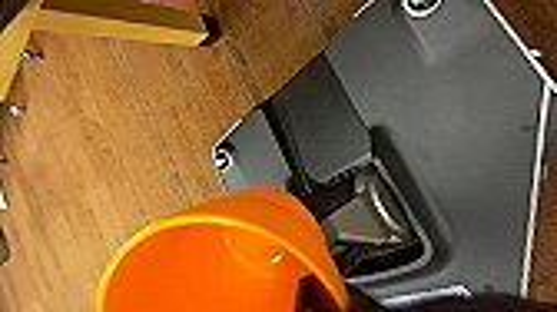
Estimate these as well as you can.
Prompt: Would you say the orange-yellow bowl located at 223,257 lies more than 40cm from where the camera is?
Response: no

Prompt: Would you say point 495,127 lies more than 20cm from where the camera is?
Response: yes

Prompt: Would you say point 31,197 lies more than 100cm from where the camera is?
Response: yes

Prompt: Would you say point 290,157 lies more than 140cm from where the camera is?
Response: no

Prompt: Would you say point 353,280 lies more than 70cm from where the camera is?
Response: no

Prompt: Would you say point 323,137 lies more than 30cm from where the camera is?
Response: yes

